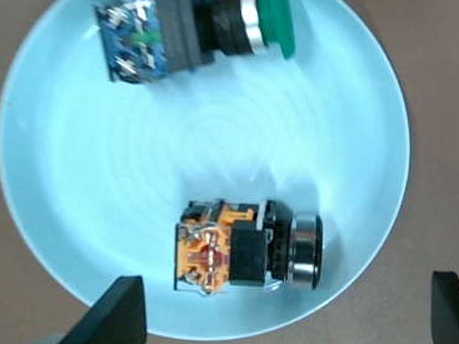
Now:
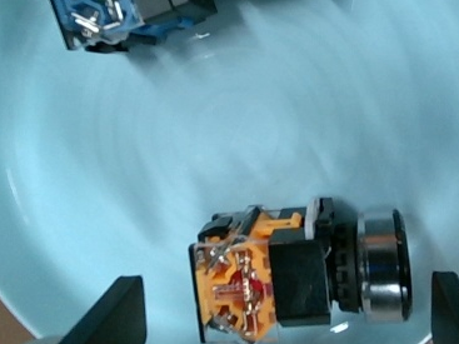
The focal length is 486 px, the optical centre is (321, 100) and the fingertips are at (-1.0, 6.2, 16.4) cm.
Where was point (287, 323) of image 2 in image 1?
[234, 282]
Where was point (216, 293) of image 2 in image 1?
[189, 258]
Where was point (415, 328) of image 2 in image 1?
[319, 295]
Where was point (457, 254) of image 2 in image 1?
[355, 248]
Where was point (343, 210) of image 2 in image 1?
[282, 211]
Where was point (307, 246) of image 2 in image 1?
[257, 234]
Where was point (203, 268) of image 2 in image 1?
[182, 240]
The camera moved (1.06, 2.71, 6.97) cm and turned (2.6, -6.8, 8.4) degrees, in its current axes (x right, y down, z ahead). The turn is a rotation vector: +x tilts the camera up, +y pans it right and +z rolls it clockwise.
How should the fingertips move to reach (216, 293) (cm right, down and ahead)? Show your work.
In image 1: (189, 258)
Lens distortion: small
Corrected for the turn = (189, 258) rotated by (-2.6, 6.8, -8.4) degrees = (273, 292)
Parallax in x = 273 − 216 = 57 px
Pixels from centre = 273 − 321 = -48 px
Depth = (focal length × move right − pixels from centre × move ahead) / parallax = (486 × 1.06 − (-48) × 6.97) / 57 = (515.16 − (-334.56)) / 57 = 849.72 / 57 = 14.9 cm
Right of the camera = (x − centre x) × depth / focal length = (216 − 321) × 14.9 / 486 = -3.2 cm
Down from the camera = (y − centre y) × depth / focal length = (293 − 100) × 14.9 / 486 = 5.9 cm
From the fingertips = (right, down, depth) − fingertips = (-3.2, 5.9, 14.9) − (-1.0, 6.2, 16.4) = (-2.2, -0.3, -1.5) cm
Between the fingers? maybe
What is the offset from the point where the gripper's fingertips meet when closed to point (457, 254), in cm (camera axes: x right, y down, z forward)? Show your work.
In image 1: (355, 248)
Lens distortion: small
Corrected for the turn = (355, 248) rotated by (-2.6, 6.8, -8.4) degrees = (438, 264)
Parallax in x = 438 − 457 = -19 px
Pixels from centre = 438 − 321 = 117 px
Depth = (focal length × move right − pixels from centre × move ahead) / parallax = (486 × 1.06 − 117 × 6.97) / (-19) = (515.16 − 815.49) / (-19) = -300.33 / (-19) = 15.8 cm
Right of the camera = (x − centre x) × depth / focal length = (457 − 321) × 15.8 / 486 = 4.4 cm
Down from the camera = (y − centre y) × depth / focal length = (254 − 100) × 15.8 / 486 = 5.0 cm
From the fingertips = (right, down, depth) − fingertips = (4.4, 5.0, 15.8) − (-1.0, 6.2, 16.4) = (5.4, -1.2, -0.6) cm
Between the fingers? no
